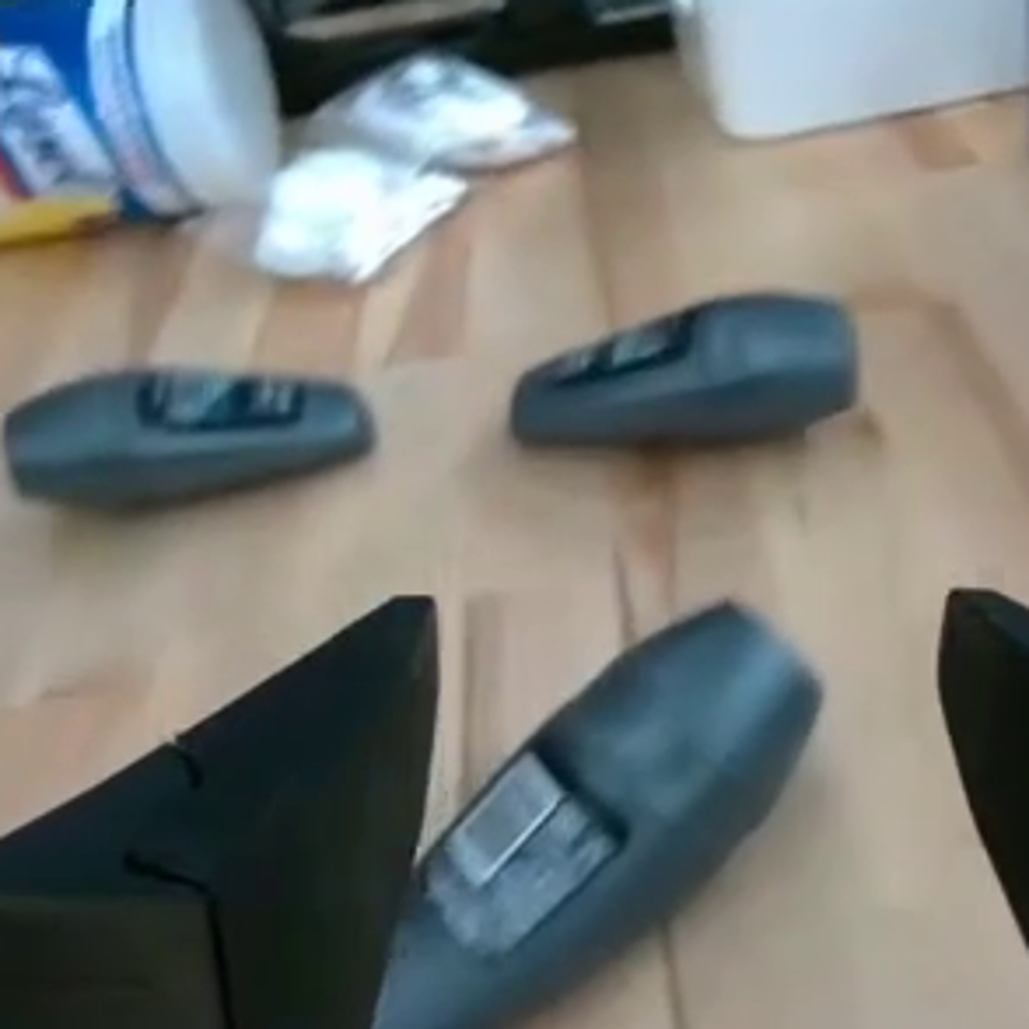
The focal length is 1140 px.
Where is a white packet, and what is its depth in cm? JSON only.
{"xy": [439, 113], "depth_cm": 52.1}
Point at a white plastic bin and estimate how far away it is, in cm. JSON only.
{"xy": [848, 15], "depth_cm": 48.9}
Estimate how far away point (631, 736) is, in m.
0.226
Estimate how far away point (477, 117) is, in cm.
52.3
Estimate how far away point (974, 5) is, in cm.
49.5
